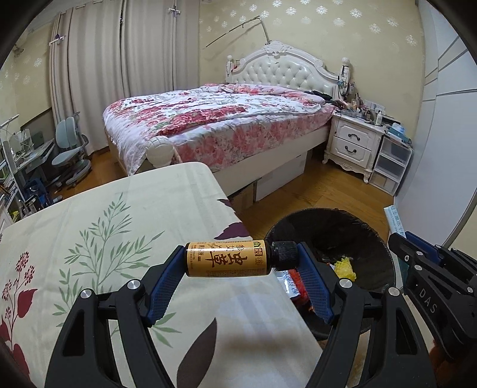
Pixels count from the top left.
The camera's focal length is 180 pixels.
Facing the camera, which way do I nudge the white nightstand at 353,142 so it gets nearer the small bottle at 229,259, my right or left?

Right

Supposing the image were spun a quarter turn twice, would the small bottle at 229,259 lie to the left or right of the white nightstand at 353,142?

Right

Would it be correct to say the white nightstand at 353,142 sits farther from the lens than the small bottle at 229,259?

Yes

